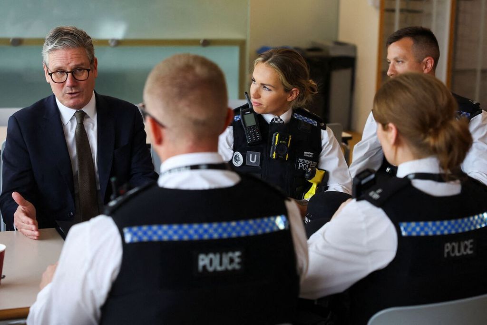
What's the camera's distance to the police radio at x=250, y=123? [m] Tell me briefly. -> The camera is 3.13 m from the police radio at x=250, y=123.
Looking at this photo, what's the depth of the black-framed eyeglasses at x=64, y=75? [m] Tell me briefly. -> Roughly 2.87 m from the viewpoint.
how much behind point x=146, y=230 is the blonde female police officer at x=282, y=123
[m] Tell me briefly. -> It's 1.25 m farther away.
Where along the depth axis is point x=214, y=122, counting from the camera? [m] Tell me briefly. -> It's 1.98 m away.
